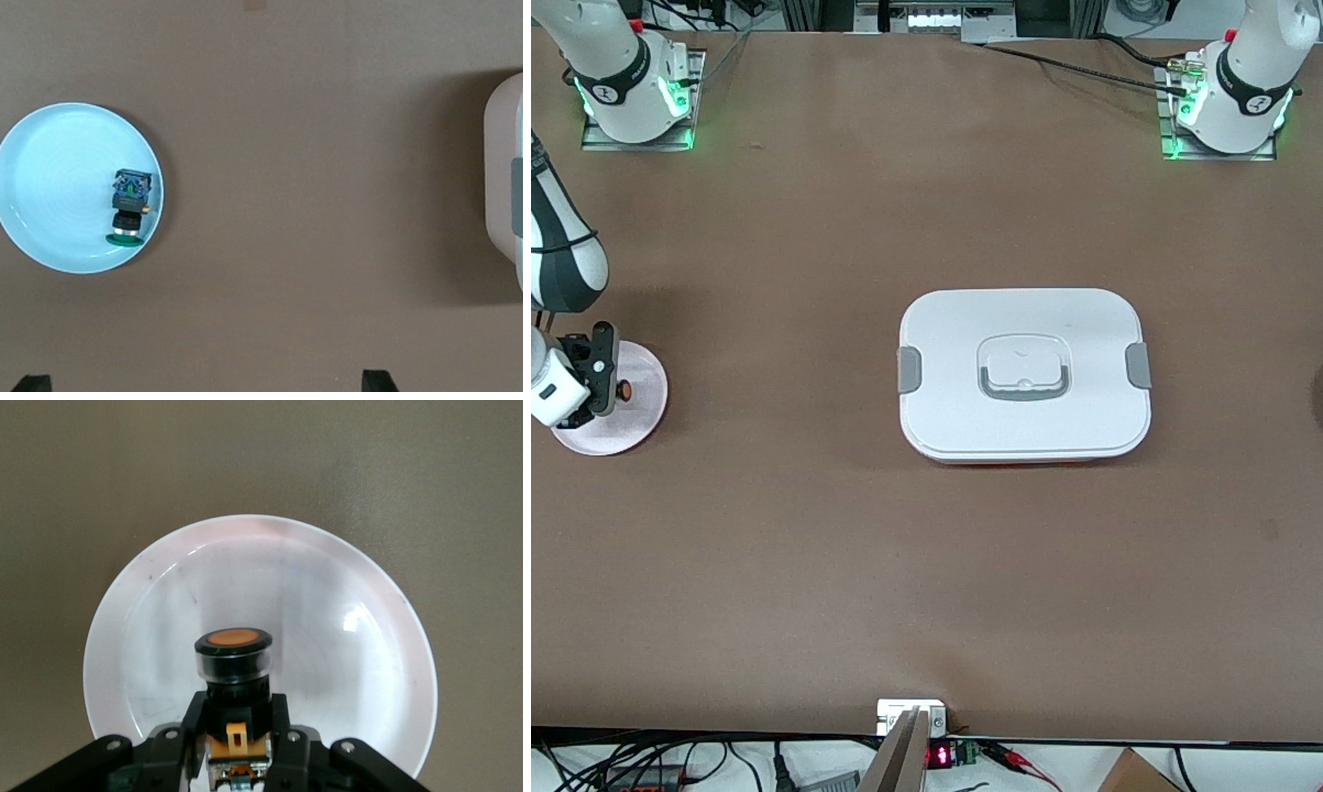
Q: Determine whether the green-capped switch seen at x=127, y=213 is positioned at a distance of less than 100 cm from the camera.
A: Yes
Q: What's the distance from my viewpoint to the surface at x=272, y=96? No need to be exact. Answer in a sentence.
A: From where the picture was taken, the surface at x=272, y=96 is about 55 cm away.
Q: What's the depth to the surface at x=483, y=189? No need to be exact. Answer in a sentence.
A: The range from the camera to the surface at x=483, y=189 is 57 cm.
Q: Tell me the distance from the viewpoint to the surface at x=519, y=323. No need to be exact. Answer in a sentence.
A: From the look of it, the surface at x=519, y=323 is 60 cm from the camera.
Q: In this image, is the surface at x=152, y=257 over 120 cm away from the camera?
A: No
